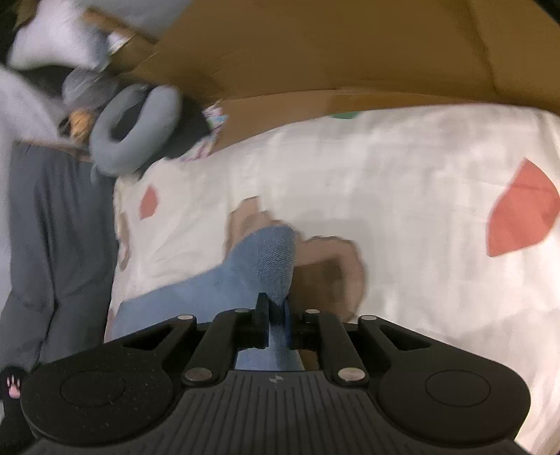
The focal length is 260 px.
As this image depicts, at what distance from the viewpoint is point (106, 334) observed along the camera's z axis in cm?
61.9

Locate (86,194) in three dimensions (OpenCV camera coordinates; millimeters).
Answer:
(-494, -110, 528)

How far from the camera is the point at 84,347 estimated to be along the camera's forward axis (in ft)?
2.011

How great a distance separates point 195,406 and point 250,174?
0.281 m

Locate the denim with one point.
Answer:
(270, 259)

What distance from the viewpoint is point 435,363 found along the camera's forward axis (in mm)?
55

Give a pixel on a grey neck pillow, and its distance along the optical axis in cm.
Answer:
(137, 130), 42.2 cm

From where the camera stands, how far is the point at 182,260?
354 mm

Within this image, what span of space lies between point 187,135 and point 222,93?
0.110m

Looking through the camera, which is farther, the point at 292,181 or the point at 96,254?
the point at 96,254

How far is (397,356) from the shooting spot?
6.1 cm

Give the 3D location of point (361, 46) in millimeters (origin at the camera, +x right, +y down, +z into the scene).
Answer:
(73, -171, 178)

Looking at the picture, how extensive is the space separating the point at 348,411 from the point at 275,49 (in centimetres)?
32.8

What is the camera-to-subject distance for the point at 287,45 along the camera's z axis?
0.231m

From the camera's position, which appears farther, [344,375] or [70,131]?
[70,131]

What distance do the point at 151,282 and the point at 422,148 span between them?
44.9 cm

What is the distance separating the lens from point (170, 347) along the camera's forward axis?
0.064 m

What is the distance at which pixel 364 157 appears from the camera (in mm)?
211

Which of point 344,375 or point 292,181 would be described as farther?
point 292,181
